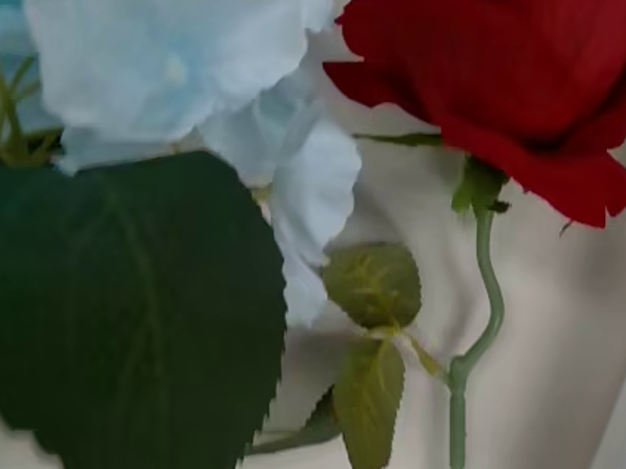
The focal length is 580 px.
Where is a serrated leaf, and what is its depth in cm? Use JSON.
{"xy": [376, 283], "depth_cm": 20.5}
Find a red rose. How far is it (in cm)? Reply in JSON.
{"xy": [539, 37], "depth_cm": 12.3}
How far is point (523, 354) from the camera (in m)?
0.21
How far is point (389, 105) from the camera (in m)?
0.19
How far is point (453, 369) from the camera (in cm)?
21.0
